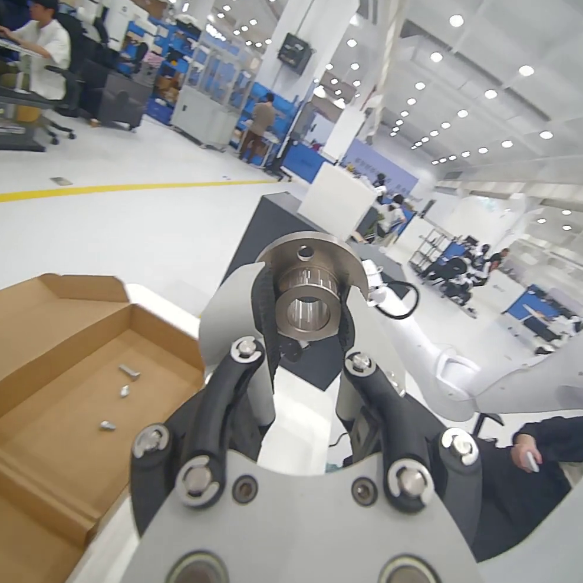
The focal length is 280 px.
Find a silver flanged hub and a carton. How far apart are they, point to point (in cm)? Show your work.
Silver flanged hub: pixel (315, 267), depth ~ 13.8 cm
Carton: pixel (29, 377), depth ~ 38.2 cm
Offset across the image ~ 42.4 cm
Depth offset = 38.2 - 13.8 = 24.4 cm
Distance = sqrt(offset across the image**2 + depth offset**2) = sqrt(42.4**2 + 24.4**2) = 48.9 cm
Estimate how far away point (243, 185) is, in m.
5.007
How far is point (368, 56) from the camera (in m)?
5.663
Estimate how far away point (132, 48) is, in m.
3.982
